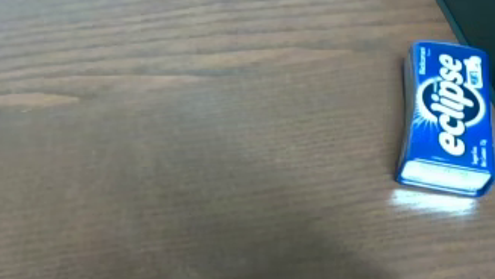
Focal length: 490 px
From the image, the width of the Eclipse gum pack is estimated at 3.7cm.
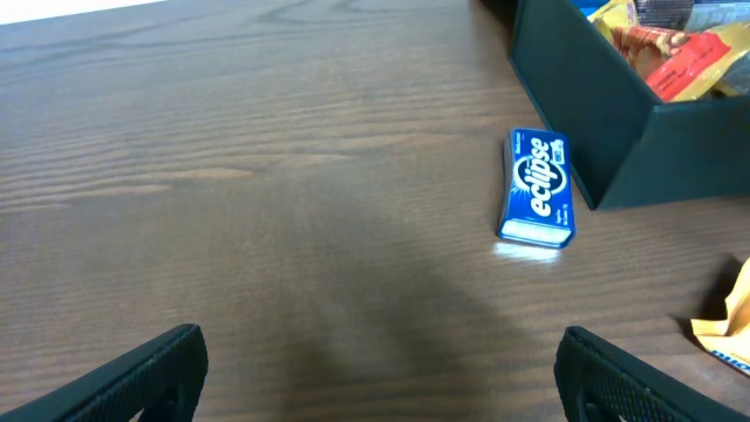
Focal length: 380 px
From the image, the width of the gum pack is estimated at 3.6cm.
